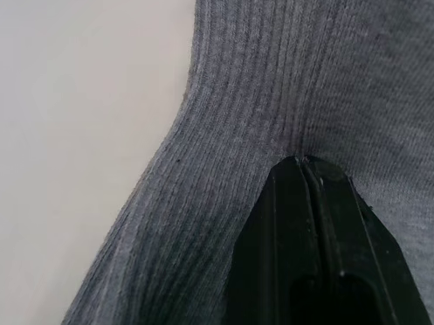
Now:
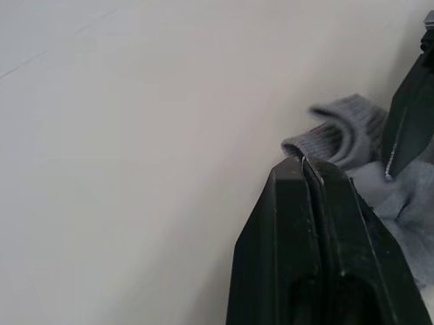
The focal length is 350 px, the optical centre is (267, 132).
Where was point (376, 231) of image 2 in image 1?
on the gripper
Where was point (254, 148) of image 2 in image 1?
out of view
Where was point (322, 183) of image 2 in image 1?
on the gripper
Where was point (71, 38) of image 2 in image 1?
out of view
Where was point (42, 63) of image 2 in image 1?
out of view
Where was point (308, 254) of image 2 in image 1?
on the gripper
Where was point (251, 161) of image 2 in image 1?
out of view
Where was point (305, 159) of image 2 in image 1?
on the gripper
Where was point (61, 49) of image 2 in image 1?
out of view
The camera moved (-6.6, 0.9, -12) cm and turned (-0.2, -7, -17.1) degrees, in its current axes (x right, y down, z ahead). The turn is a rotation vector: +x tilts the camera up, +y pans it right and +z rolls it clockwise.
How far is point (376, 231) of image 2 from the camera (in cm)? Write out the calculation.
Match in image 1: it moves with the camera, so can't triangulate
Depth: about 6.6 cm
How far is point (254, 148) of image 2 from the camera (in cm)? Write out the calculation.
Match in image 1: out of view, so can't triangulate
Depth: about 20.6 cm
